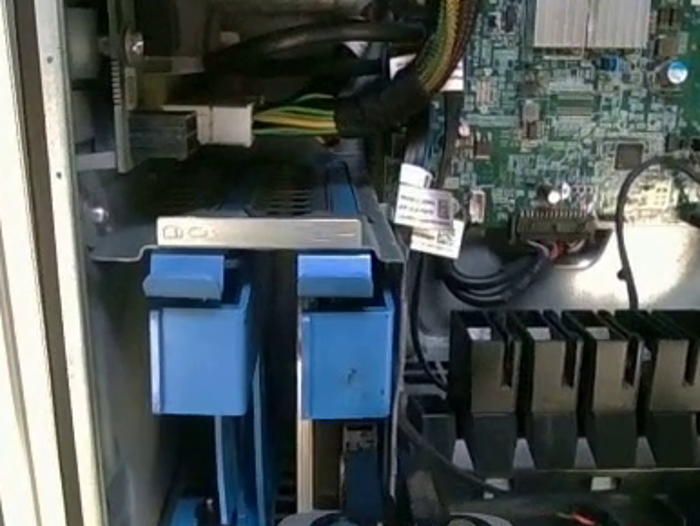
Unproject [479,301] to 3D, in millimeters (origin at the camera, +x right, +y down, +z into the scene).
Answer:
(53, 16, 295)

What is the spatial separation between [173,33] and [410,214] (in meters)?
0.096

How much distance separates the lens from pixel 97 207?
0.151 meters

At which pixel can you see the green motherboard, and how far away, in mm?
(662, 8), 280 mm

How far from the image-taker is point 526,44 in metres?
0.282

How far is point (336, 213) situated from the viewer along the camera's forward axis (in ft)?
0.545

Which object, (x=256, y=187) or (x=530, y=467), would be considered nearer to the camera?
(x=256, y=187)

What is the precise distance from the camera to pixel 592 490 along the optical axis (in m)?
0.241

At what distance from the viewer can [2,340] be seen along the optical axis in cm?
33.2

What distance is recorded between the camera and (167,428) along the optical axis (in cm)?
23.2

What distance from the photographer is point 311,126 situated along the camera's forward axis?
0.217 metres

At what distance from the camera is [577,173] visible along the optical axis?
0.974ft

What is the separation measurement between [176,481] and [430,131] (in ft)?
0.474

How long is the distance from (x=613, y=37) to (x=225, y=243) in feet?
0.629

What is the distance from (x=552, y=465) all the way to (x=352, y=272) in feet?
0.408

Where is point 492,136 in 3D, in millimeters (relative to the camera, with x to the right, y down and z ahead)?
(58, -51, 292)

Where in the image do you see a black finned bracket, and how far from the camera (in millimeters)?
(595, 381), 238 millimeters

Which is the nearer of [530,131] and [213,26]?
[213,26]

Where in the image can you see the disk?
(361,470)

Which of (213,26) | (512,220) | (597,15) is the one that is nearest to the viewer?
(213,26)
